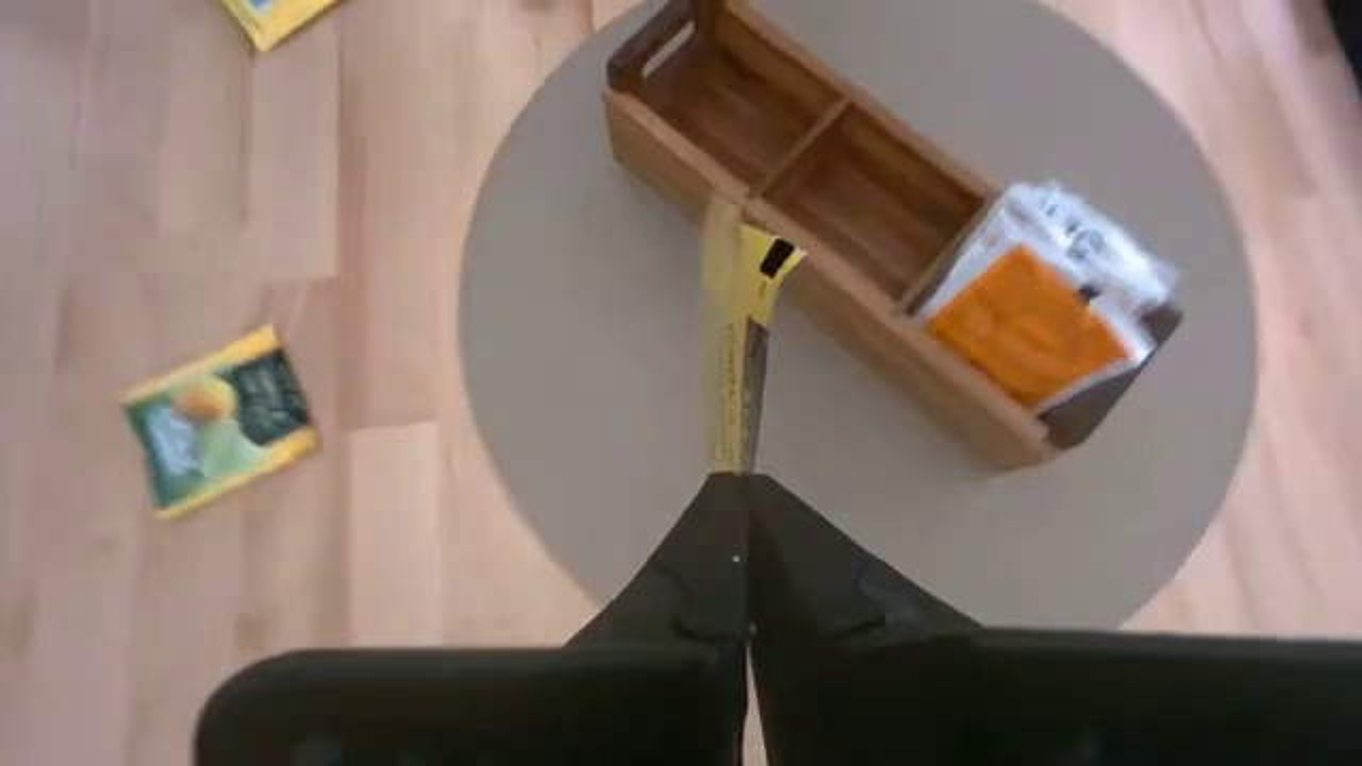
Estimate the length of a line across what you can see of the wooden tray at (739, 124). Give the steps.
True size: about 8.7 cm
Endpoints: (801, 307), (931, 147)
Size in the image = sqrt((931 - 801)^2 + (307 - 147)^2) = 206 px
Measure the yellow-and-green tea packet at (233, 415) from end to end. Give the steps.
True size: about 7.6 cm
Endpoints: (147, 456), (299, 386)
Size in the image = sqrt((299 - 147)^2 + (456 - 386)^2) = 167 px
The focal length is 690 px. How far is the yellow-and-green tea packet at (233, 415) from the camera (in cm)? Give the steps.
Depth = focal length * true size / size in the image = 690 * 7.6 / 167 = 31.4 cm
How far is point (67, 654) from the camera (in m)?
0.300
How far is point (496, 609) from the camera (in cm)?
30.0
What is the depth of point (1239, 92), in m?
0.351
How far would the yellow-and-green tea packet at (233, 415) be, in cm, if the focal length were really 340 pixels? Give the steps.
Depth = focal length * true size / size in the image = 340 * 7.6 / 167 = 15.5 cm
